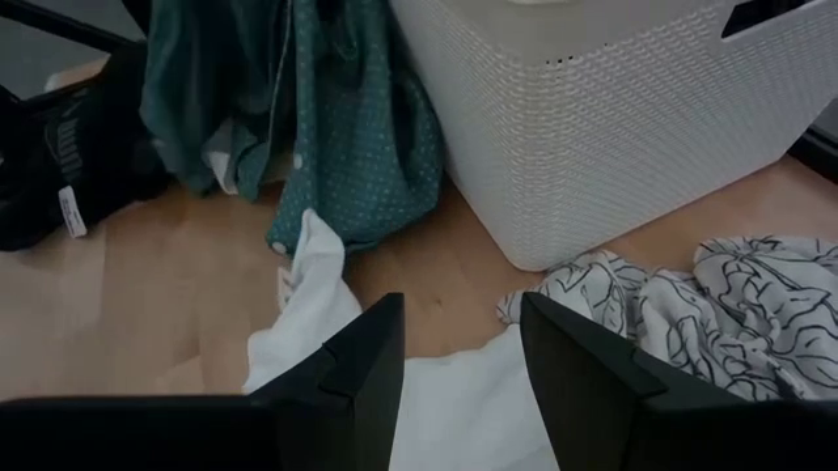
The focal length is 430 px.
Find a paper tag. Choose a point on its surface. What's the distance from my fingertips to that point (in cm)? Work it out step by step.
Where the fingertips would meet: at (465, 310), depth ≈ 10.9 cm
Paper tag: at (73, 221), depth ≈ 43.6 cm
Ahead = object depth − fingertip depth = 43.6 − 10.9 = 32.7 cm
Right of the fingertips ≈ -37.6 cm
Down from the fingertips ≈ -3.6 cm
Distance = √(ahead² + right² + down²) = √(32.7² + (-37.6)² + (-3.6)²) = 50.0 cm
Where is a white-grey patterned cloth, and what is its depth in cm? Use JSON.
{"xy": [735, 321], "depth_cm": 23.5}
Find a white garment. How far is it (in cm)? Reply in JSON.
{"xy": [469, 427], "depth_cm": 25.4}
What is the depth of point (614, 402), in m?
0.063
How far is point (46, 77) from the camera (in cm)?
70.8
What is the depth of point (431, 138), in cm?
33.9
